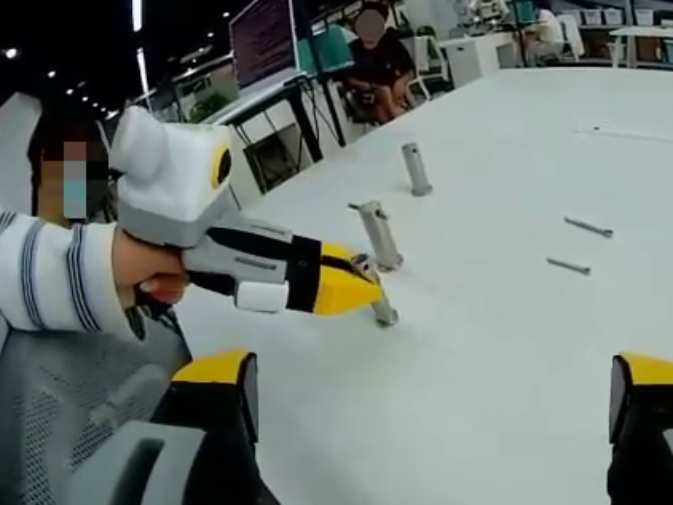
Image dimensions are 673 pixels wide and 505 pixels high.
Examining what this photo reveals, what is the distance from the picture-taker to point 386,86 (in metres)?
2.04

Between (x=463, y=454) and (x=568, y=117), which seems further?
(x=568, y=117)

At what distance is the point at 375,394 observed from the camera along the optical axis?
21.3 cm

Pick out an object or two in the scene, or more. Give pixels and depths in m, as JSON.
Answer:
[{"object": "person", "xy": [381, 61], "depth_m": 1.996}]

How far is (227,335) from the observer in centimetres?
32.5

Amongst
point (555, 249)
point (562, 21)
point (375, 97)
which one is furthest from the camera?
point (562, 21)

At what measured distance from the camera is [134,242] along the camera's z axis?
18.5 centimetres

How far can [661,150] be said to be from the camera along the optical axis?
267 millimetres

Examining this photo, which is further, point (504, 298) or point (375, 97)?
point (375, 97)

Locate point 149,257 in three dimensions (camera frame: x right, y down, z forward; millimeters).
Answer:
(-119, 7, 189)

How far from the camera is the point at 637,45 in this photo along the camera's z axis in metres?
2.52

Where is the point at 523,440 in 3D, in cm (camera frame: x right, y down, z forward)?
(9.3, 10.8, 14.4)

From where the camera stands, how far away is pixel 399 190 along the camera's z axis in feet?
1.44

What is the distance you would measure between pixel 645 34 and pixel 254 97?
3018 mm

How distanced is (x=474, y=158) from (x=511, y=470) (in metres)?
0.41

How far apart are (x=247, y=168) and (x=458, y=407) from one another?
6.604 ft

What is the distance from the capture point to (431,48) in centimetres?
304.6

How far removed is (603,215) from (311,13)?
2.04 m
